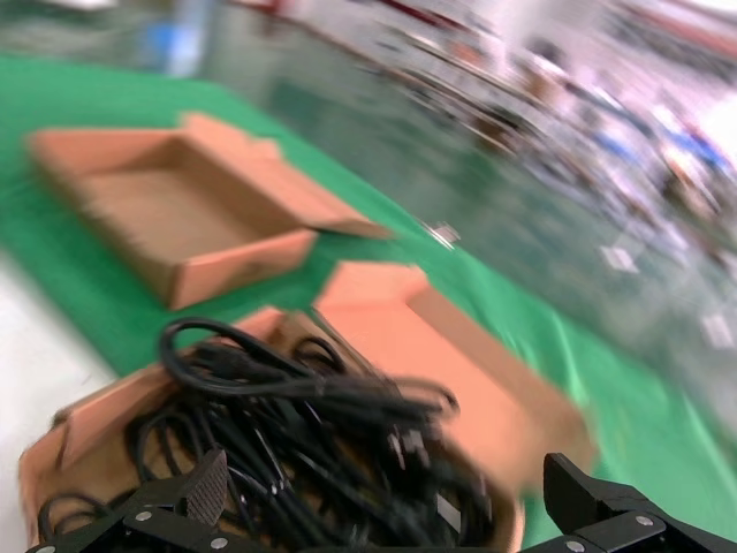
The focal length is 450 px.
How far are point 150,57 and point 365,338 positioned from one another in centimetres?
363.3

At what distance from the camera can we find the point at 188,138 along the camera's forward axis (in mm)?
605

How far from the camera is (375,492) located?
29.9 centimetres

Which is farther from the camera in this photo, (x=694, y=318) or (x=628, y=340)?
(x=694, y=318)

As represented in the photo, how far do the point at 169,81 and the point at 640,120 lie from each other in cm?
433.1

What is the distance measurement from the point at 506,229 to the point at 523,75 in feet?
7.43

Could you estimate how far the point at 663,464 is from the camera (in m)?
0.50

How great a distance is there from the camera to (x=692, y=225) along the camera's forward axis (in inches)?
112.77

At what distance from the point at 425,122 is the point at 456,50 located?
0.88 meters

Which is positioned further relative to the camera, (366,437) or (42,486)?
(366,437)

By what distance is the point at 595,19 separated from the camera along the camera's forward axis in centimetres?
409.3

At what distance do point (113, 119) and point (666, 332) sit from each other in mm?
2876

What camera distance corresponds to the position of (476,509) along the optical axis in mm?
316

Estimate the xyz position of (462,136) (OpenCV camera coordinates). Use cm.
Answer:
(96.8, -149.7, 475.9)

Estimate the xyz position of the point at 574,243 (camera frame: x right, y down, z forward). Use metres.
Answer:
(1.463, -0.249, 3.234)

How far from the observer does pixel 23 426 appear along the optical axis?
28.9 cm

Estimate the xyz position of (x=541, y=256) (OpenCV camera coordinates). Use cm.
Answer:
(108.6, -13.9, 286.0)

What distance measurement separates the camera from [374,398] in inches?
12.81

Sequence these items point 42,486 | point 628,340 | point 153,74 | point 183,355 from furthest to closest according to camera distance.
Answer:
point 628,340 > point 153,74 > point 183,355 > point 42,486

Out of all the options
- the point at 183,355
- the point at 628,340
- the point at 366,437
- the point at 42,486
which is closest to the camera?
the point at 42,486

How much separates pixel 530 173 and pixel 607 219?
0.85 m

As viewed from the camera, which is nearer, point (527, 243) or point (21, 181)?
point (21, 181)

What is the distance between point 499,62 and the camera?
4.53 meters
